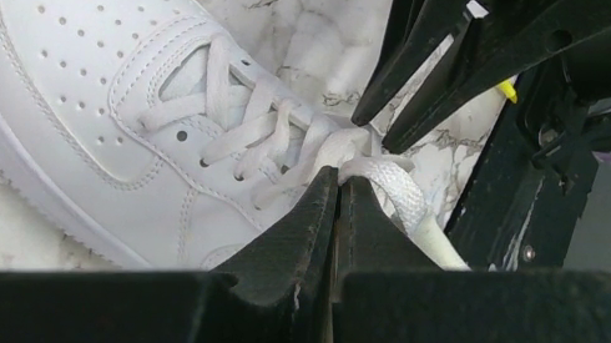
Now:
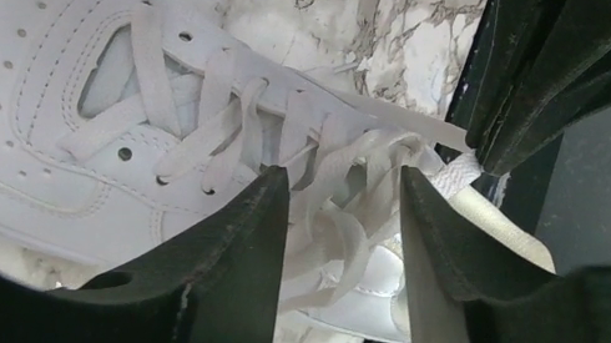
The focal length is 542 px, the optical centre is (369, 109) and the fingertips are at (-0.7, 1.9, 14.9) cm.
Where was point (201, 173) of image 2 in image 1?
[236, 161]
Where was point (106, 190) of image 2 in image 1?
[159, 165]
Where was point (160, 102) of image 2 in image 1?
[218, 101]
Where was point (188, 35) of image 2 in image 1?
[247, 62]
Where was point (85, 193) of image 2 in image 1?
[141, 166]
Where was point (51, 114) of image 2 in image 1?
[139, 92]
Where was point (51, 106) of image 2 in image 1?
[141, 87]
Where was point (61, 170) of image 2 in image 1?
[131, 140]
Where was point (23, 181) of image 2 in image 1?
[98, 146]
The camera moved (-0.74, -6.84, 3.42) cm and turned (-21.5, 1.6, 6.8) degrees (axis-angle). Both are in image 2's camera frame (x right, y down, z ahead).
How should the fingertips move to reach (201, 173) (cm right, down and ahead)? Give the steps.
In image 1: (236, 161)
Lens distortion: small
Corrected for the turn = (236, 161) rotated by (21.5, -1.6, -6.8) degrees = (210, -29)
Parallax in y = -29 - 173 = -202 px
Pixels from centre = -29 - 109 = -138 px
Depth = (focal length × move down - pixels from centre × move ahead) / parallax = (542 × (-6.84) - (-138) × 3.42) / (-202) = (-3707.28 - (-471.96)) / (-202) = -3235.32 / (-202) = 16.0 cm
Right of the camera = (x - centre x) × depth / focal length = (201 - 369) × 16.0 / 542 = -5.0 cm
Down from the camera = (y - centre y) × depth / focal length = (173 - 109) × 16.0 / 542 = 1.9 cm
From the fingertips = (right, down, depth) - fingertips = (-5.0, 1.9, 16.0) - (-0.7, 1.9, 14.9) = (-4.3, 0.0, 1.1) cm
Between the fingers? maybe
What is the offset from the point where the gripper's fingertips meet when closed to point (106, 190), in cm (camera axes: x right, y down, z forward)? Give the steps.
In image 1: (159, 165)
Lens distortion: small
Corrected for the turn = (159, 165) rotated by (21.5, -1.6, -6.8) degrees = (132, -15)
Parallax in y = -15 - 190 = -205 px
Pixels from centre = -15 - 109 = -124 px
Depth = (focal length × move down - pixels from centre × move ahead) / parallax = (542 × (-6.84) - (-124) × 3.42) / (-205) = (-3707.28 - (-424.08)) / (-205) = -3283.2 / (-205) = 16.0 cm
Right of the camera = (x - centre x) × depth / focal length = (106 - 369) × 16.0 / 542 = -7.8 cm
Down from the camera = (y - centre y) × depth / focal length = (190 - 109) × 16.0 / 542 = 2.4 cm
From the fingertips = (right, down, depth) - fingertips = (-7.8, 2.4, 16.0) - (-0.7, 1.9, 14.9) = (-7.1, 0.5, 1.1) cm
Between the fingers? no
